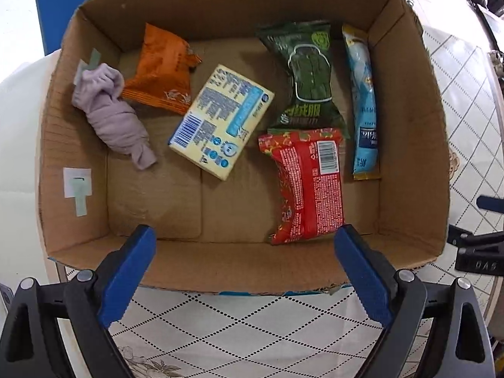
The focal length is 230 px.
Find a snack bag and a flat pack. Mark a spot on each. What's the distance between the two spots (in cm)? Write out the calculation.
Snack bag: pixel (162, 72), depth ~ 20.3 cm
Flat pack: pixel (221, 121), depth ~ 20.5 cm
Gap across the image ~ 7.7 cm
Depth gap = 20.5 - 20.3 = 0.2 cm
Straight-line distance = sqrt(gap across the image**2 + depth gap**2) = sqrt(7.7**2 + 0.2**2) = 7.7 cm
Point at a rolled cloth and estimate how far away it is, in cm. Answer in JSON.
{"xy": [113, 114], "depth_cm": 19.8}
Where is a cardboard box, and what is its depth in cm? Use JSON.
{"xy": [414, 114], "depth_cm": 17.2}
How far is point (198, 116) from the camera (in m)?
0.20
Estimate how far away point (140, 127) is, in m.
0.23
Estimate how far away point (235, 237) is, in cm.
23.7
